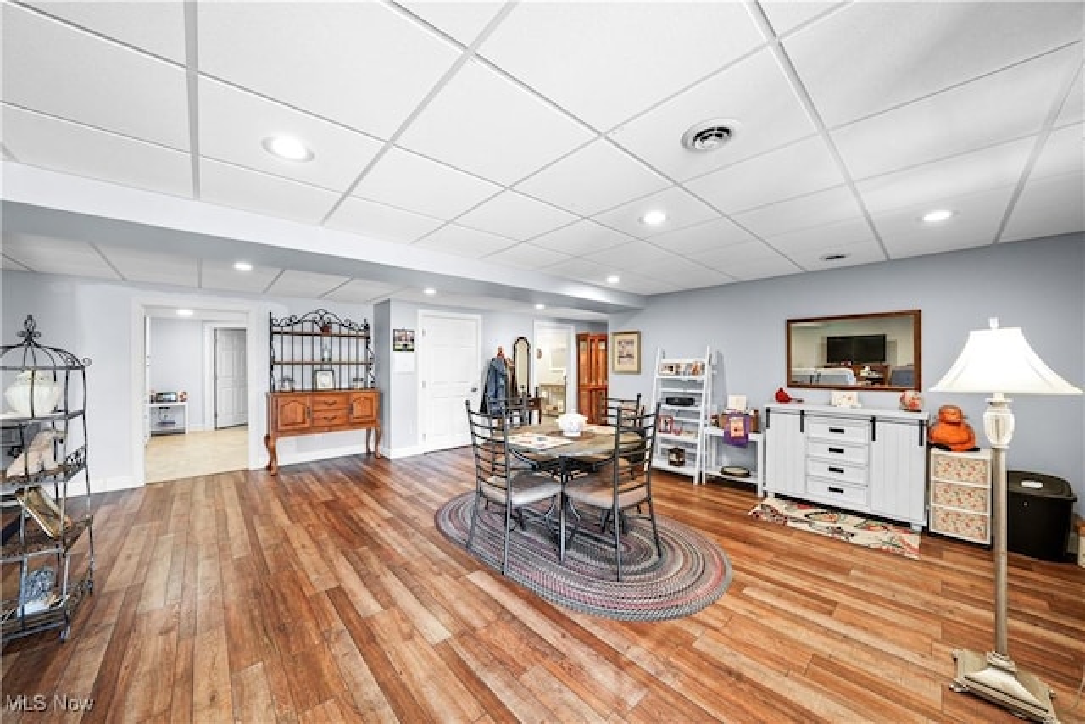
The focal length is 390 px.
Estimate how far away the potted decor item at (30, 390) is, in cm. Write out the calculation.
Opposite edges: (4, 393), (63, 393)
Physical size ≈ 31.5 cm
Size in the image = 63 - 4 = 59 px
Depth = focal length * physical size / size in the image = 390 * 31.5 / 59 = 208.2 cm
